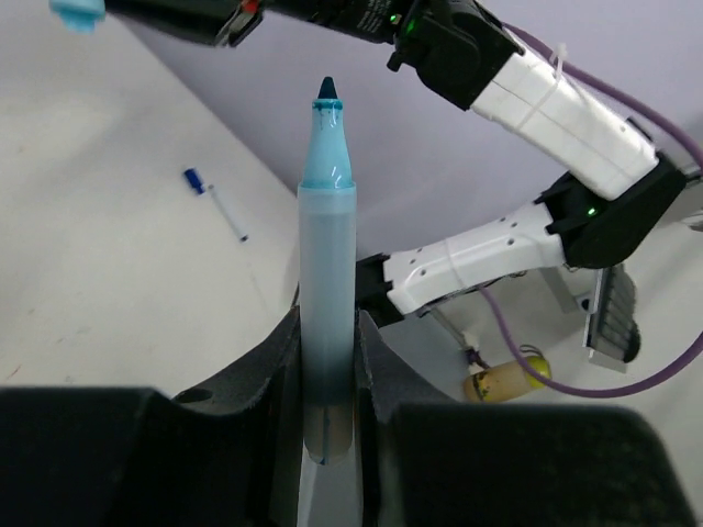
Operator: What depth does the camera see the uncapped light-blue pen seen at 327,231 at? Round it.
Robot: 10 centimeters
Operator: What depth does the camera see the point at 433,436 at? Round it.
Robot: 3 centimeters
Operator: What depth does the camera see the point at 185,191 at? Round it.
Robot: 54 centimeters
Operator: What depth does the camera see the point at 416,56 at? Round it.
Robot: 30 centimeters
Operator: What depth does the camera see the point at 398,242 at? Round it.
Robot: 85 centimeters
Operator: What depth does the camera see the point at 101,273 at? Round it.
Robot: 41 centimeters
